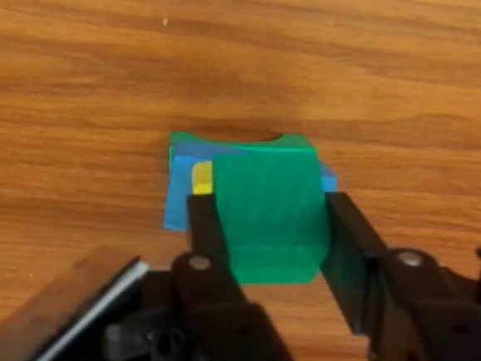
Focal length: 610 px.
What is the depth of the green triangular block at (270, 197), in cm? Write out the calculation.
True span ~ 3.8 cm
Edge pixels: (260, 146), (287, 284)
Span in the image = sqrt((287 - 260)**2 + (284 - 146)**2) = 141 px
Depth = focal length * true span / span in the image = 610 * 3.8 / 141 = 16.4 cm
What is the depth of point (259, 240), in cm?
15.8
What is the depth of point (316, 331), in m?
0.29
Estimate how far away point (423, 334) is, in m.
0.10
